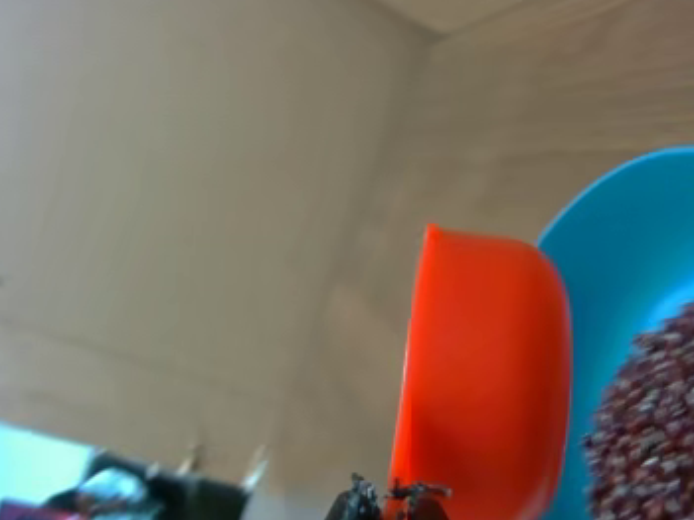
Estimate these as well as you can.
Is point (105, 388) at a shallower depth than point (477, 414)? No.
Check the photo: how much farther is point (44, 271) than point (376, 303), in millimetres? Approx. 175 millimetres.
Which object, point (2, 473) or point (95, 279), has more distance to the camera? Point (2, 473).
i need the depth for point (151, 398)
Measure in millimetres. Approx. 1016 millimetres.
